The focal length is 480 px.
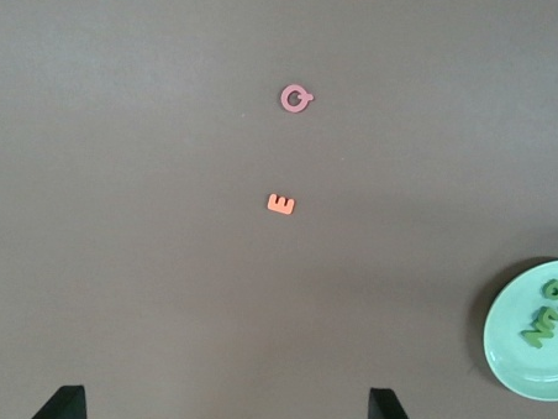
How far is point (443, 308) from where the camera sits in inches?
25.65

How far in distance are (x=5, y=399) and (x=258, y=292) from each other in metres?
0.412

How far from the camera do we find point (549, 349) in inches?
25.88

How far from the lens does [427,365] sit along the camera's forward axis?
666mm

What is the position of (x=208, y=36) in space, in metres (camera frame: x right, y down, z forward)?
(-0.087, -0.209, 0.588)

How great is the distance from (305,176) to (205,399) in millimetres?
350

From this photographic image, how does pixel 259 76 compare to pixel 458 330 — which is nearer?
pixel 259 76

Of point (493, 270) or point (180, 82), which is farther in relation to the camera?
point (493, 270)

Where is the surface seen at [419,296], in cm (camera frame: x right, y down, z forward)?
(18.8, 11.7, 64.8)

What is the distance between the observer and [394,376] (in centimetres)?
66.8

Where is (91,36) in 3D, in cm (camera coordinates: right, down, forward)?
(-23.0, -21.2, 58.5)

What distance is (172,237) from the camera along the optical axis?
63.0 cm

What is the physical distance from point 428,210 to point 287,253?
0.192 m

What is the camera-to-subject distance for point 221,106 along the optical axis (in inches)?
23.70

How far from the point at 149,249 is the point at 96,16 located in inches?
11.64

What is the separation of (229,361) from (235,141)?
0.304 metres

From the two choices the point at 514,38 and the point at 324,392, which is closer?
the point at 514,38

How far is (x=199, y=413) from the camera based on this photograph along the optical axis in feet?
2.217

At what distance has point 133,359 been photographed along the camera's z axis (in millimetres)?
660

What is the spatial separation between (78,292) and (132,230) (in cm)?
12.0

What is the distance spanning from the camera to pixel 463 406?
0.677 meters
